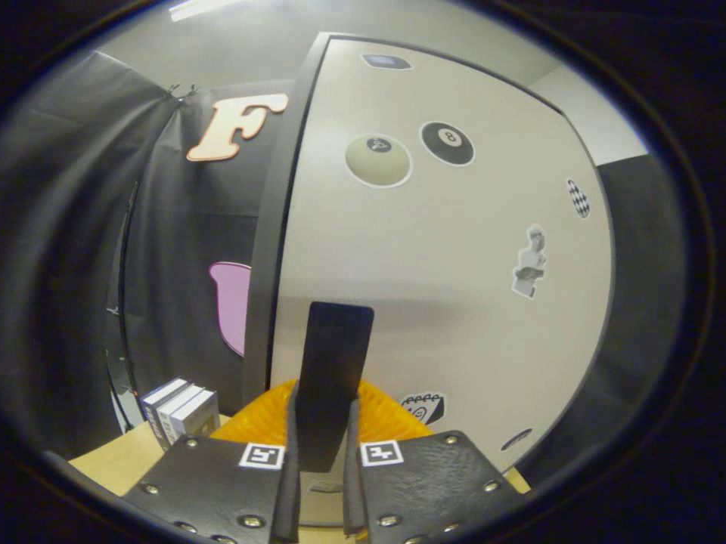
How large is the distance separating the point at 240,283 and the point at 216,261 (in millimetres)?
95

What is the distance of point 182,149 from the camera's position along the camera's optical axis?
53.2cm

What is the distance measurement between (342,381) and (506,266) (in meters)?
0.142

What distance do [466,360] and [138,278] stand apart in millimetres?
765

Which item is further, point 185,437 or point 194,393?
point 194,393

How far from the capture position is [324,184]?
0.145 metres

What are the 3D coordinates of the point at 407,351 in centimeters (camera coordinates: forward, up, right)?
(14.7, -5.7, 3.0)

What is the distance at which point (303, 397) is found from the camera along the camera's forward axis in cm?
10.5

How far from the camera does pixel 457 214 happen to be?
0.513ft

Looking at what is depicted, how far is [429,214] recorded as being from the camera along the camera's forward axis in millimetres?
153

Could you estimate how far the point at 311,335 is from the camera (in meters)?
0.110

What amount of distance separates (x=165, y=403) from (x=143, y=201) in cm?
63.5

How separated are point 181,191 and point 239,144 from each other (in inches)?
8.79

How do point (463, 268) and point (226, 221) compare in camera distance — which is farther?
point (226, 221)

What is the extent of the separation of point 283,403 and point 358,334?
2.08 inches

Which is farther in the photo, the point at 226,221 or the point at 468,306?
the point at 226,221

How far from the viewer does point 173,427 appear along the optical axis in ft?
0.792

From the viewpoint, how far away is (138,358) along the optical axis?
46.6 cm

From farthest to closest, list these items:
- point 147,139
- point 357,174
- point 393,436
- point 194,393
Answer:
1. point 147,139
2. point 194,393
3. point 357,174
4. point 393,436

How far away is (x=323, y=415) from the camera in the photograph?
10.5cm

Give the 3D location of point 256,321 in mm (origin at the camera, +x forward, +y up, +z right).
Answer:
(133, -33, -62)

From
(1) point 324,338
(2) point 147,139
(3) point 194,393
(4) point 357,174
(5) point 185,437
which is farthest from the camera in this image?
(2) point 147,139

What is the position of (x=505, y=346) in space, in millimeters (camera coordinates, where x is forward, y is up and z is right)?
(160, -62, 112)
